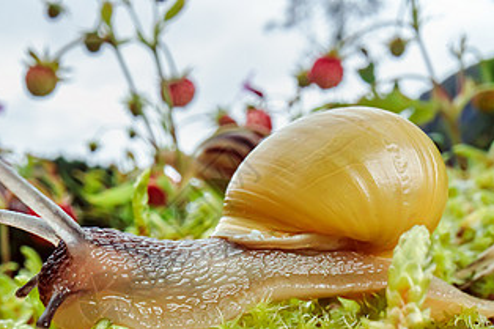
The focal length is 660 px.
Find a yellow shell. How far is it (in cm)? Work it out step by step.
Location: (335, 183)
Edges: (225, 205), (442, 164)
Span in pixels = sqrt((442 - 225)^2 + (205 - 164)^2) = 221 px
Physical span: about 2.0 cm
Distance = focal length * physical span / span in pixels = 660 * 2.0 / 221 = 6.0 cm
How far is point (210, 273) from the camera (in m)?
0.059
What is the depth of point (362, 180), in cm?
5.8
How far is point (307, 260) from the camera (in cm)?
6.1
